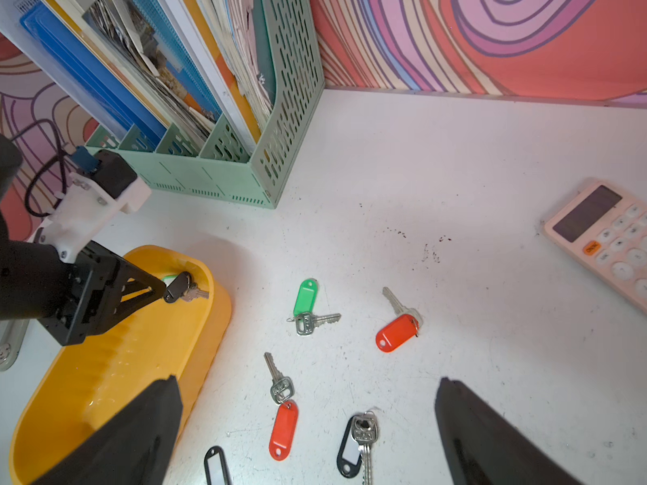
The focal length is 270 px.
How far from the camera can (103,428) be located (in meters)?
0.073

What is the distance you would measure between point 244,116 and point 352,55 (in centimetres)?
24.4

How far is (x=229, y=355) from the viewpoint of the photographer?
0.324 meters

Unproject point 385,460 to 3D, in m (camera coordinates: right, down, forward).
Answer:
(0.057, 0.188, 0.253)

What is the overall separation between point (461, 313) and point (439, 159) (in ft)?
0.645

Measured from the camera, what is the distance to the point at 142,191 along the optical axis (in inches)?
10.37

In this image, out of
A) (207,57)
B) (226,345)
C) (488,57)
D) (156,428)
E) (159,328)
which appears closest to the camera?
(156,428)

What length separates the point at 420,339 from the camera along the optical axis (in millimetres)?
291

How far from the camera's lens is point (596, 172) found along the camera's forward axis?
32.8cm

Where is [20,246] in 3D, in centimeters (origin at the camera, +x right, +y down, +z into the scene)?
(-23.3, 0.3, 19.8)

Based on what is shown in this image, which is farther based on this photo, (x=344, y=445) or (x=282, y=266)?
(x=282, y=266)

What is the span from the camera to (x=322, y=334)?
0.313 meters

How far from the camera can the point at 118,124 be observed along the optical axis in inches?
16.55

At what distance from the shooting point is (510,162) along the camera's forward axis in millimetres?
356

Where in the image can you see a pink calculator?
(643, 256)

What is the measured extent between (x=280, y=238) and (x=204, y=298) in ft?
0.418

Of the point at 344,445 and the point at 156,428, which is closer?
the point at 156,428

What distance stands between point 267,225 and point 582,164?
15.65 inches
